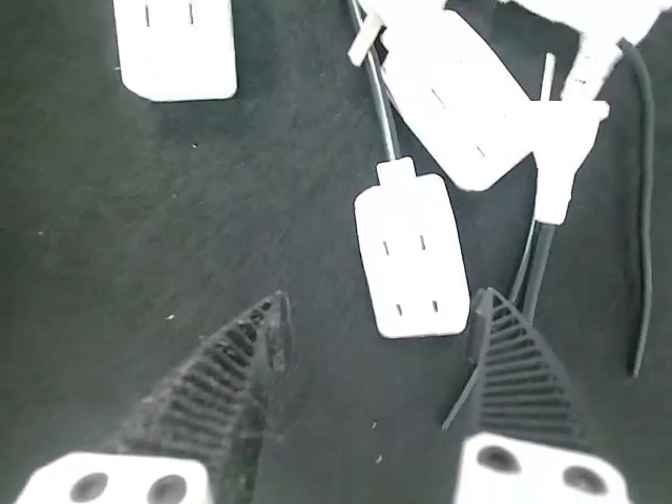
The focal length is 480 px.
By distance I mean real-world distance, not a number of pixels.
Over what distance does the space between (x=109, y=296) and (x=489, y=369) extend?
0.131m

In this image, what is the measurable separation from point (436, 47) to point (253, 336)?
9.7 cm

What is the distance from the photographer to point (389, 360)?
7.19 inches

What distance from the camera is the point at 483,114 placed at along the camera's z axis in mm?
145

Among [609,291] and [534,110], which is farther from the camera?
[609,291]

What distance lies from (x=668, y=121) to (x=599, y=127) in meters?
0.026

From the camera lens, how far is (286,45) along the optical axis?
6.07 inches

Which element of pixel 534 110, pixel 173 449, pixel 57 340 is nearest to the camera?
pixel 173 449

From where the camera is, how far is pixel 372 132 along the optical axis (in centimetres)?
16.2

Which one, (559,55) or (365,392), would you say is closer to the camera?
(559,55)

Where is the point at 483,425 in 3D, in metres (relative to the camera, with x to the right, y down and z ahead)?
(0.027, 0.032, 0.086)

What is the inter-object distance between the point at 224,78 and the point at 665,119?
153 millimetres

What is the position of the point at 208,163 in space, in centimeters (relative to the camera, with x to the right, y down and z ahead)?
(-4.1, -2.8, 16.1)

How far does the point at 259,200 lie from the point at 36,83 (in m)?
0.079

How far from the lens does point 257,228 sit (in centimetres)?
16.7

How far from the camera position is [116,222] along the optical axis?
163mm

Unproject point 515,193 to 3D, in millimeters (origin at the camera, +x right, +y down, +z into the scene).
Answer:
(66, -19, 171)

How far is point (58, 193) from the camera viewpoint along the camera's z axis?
0.160m

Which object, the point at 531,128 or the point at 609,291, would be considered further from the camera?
the point at 609,291

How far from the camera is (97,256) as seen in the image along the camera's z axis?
0.542 feet

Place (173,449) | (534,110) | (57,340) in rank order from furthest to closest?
1. (57,340)
2. (534,110)
3. (173,449)

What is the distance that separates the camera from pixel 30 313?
168 mm
